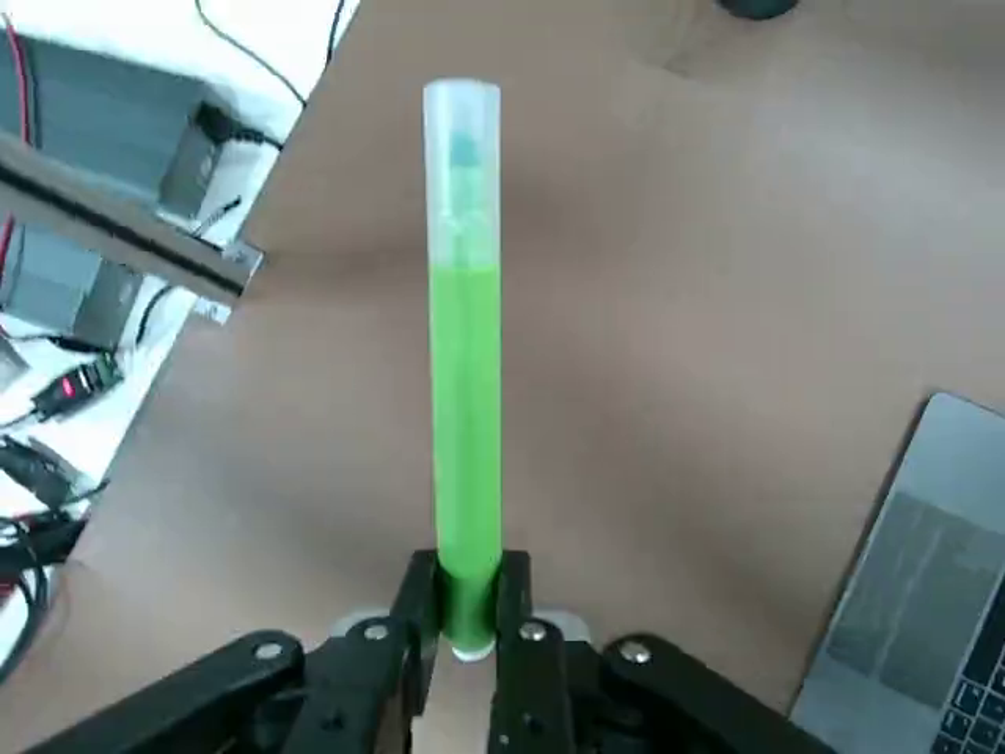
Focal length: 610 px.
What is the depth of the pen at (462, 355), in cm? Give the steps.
Physical span ~ 12.7 cm
Opposite edges: (461, 79), (464, 658)
Apparent span = sqrt((464 - 461)**2 + (658 - 79)**2) = 579 px
Depth = focal length * physical span / apparent span = 610 * 12.7 / 579 = 13.4 cm
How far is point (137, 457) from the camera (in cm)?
56.4
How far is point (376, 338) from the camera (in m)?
0.543
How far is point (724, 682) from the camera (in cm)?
9.4
